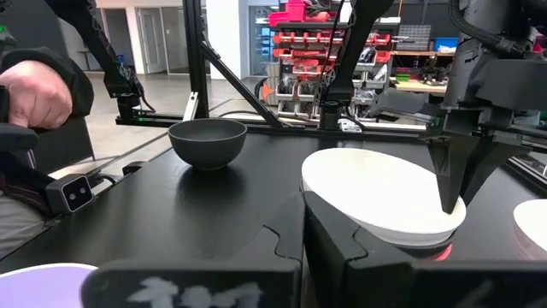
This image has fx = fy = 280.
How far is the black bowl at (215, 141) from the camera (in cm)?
49.0
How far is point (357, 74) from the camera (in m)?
2.111
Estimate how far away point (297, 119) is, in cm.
79.2
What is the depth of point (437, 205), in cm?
26.7
